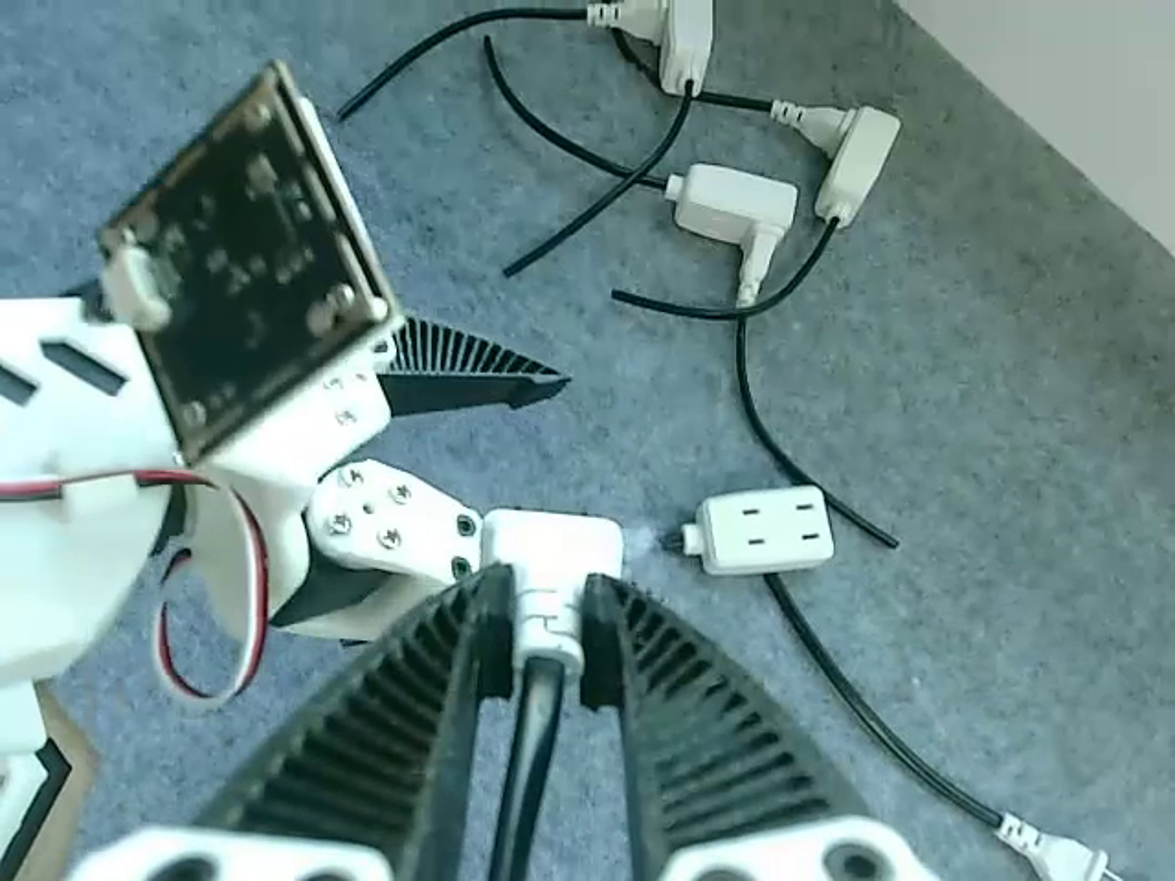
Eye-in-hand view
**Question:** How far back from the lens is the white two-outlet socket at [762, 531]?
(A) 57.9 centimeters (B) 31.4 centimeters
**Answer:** B

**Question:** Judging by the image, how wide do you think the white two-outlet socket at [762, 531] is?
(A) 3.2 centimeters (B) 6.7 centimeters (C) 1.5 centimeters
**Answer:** A

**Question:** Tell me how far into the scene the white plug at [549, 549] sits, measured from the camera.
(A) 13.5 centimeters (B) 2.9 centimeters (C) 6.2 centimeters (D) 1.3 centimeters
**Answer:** A

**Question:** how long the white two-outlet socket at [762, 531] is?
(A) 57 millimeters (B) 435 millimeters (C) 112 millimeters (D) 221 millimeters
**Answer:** A

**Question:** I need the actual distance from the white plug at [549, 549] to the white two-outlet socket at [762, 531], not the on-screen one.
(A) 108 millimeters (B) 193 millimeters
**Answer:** B

